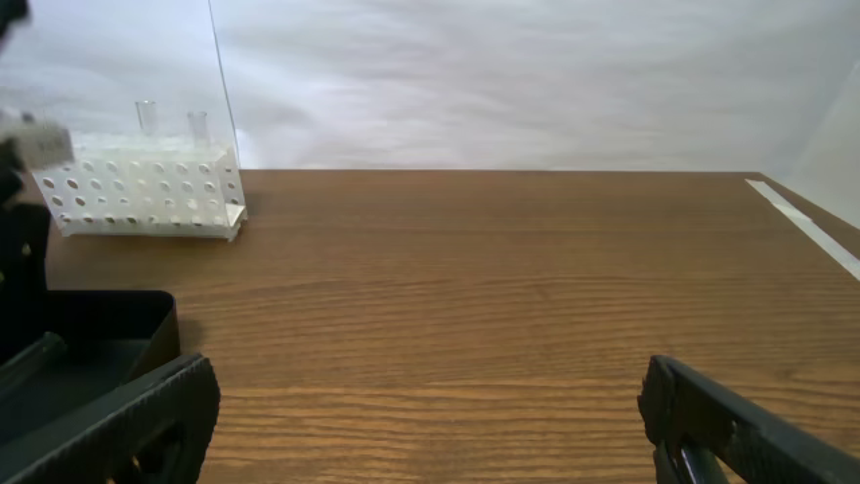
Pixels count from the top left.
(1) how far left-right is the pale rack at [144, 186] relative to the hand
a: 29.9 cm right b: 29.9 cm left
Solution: b
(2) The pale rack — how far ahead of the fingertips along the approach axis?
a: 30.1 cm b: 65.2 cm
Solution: a
